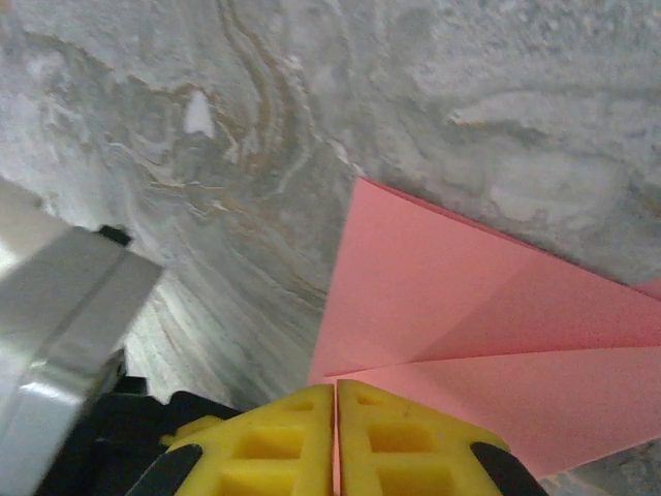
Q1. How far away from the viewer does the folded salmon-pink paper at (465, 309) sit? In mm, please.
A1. 96

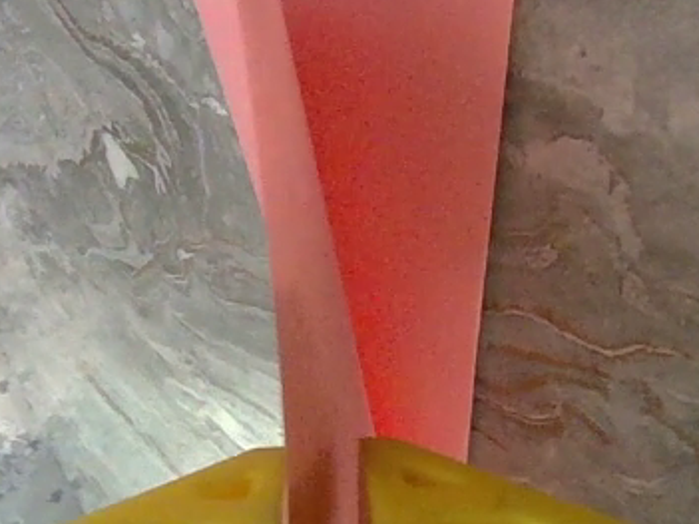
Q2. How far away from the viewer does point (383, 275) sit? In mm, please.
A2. 115

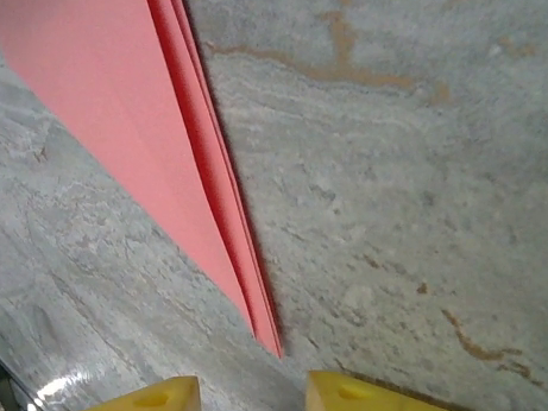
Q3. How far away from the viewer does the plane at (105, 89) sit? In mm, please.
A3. 120

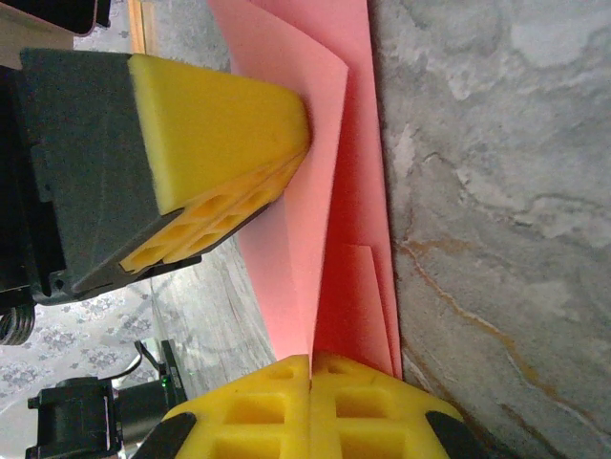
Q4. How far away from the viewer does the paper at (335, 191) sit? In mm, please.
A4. 92

